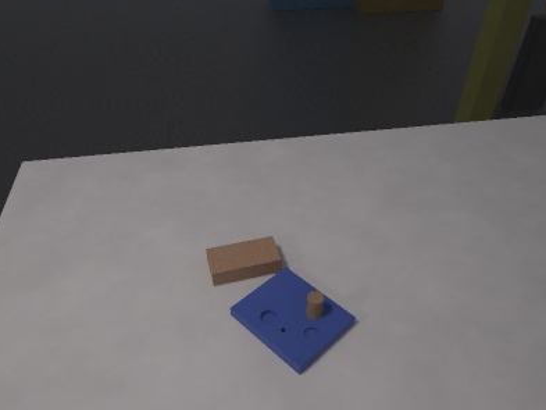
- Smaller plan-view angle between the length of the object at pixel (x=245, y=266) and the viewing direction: 75°
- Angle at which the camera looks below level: 39°
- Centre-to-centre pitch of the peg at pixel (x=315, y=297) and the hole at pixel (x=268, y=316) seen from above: 5 cm
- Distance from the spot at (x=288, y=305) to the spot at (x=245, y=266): 6 cm
